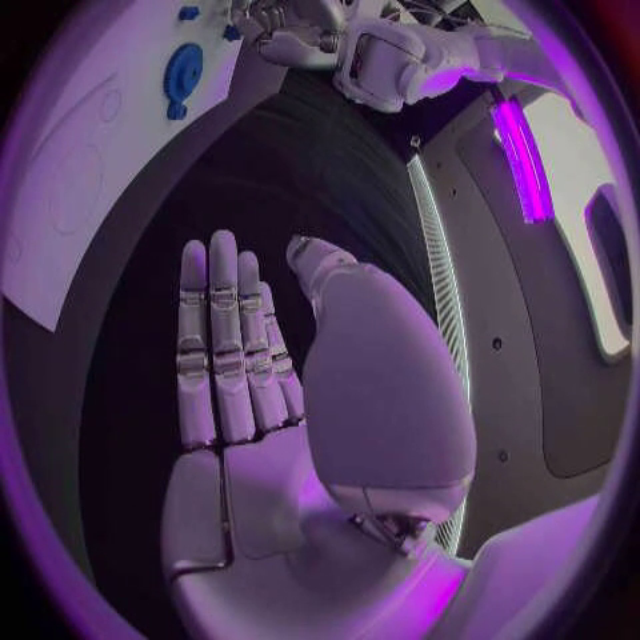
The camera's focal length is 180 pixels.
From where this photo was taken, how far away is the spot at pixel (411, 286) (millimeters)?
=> The spot at pixel (411, 286) sits about 958 mm away.
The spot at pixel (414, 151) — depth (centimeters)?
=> Roughly 196.4 cm.
